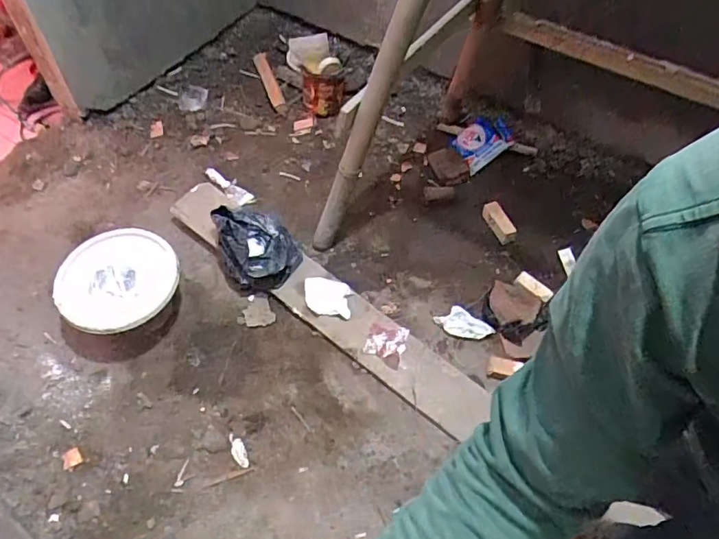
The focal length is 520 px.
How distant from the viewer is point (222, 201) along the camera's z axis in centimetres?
159.0

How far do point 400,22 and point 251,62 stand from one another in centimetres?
111.5

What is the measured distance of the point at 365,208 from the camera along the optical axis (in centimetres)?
170.3

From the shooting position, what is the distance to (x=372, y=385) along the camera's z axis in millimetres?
1345

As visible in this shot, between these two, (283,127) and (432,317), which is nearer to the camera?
(432,317)

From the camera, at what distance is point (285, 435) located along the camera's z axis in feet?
4.221

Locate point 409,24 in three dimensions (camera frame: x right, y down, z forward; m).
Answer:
(0.101, -0.496, 1.051)

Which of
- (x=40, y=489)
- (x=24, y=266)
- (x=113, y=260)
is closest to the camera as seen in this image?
(x=40, y=489)

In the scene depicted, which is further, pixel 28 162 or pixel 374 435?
pixel 28 162

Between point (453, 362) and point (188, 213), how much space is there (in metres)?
0.896

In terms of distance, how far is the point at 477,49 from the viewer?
1573 mm

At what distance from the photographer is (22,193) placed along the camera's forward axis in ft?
5.500

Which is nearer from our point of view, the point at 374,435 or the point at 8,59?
the point at 374,435

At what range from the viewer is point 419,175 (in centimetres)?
172.3

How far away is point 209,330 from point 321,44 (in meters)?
1.004

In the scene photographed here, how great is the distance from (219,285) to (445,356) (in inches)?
26.08

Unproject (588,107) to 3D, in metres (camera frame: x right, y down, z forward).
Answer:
(0.747, -0.528, 1.692)

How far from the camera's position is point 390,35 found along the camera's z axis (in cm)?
101.8

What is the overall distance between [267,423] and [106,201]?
88.6cm

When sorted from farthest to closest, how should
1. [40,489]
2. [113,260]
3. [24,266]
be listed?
[24,266], [113,260], [40,489]

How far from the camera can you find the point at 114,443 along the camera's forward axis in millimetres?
1251

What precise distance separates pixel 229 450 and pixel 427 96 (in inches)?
55.08

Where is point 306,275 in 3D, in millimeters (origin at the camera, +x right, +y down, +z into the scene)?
(-151, 17, 1475)
